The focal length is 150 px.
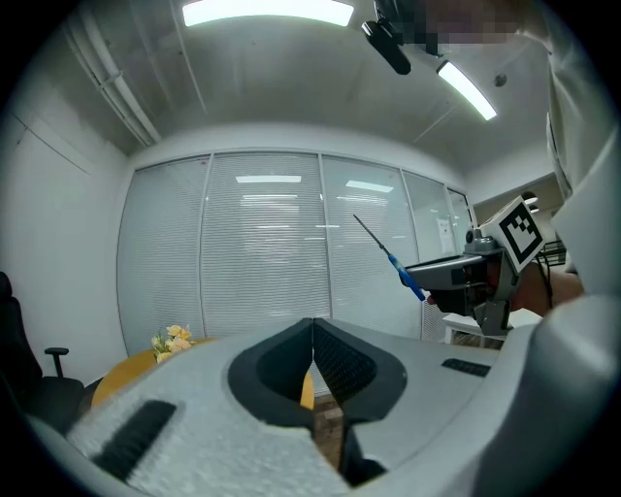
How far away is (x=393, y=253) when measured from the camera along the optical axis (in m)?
1.354

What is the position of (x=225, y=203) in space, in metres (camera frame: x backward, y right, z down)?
(-1.133, -0.743, -0.385)

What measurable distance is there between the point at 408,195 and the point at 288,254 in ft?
5.069

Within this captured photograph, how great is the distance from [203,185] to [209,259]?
2.248 feet

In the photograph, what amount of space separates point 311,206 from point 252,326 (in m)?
1.127

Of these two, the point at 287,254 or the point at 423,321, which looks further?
the point at 423,321

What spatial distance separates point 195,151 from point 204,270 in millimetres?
1217

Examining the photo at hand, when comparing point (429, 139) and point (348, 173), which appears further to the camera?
point (429, 139)

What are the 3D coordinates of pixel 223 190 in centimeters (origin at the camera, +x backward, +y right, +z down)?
(-114.5, -78.4, -51.0)

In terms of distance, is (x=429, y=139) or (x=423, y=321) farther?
(x=429, y=139)

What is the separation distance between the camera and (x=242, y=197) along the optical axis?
1.169m

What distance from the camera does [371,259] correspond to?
4.241ft

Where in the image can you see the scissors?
(391, 258)

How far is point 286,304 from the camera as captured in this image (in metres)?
1.111

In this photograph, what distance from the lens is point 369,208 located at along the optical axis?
54.26 inches

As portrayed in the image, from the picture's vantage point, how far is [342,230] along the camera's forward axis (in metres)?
1.282

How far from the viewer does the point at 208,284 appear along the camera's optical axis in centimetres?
101.1

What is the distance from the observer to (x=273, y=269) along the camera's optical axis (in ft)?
3.717
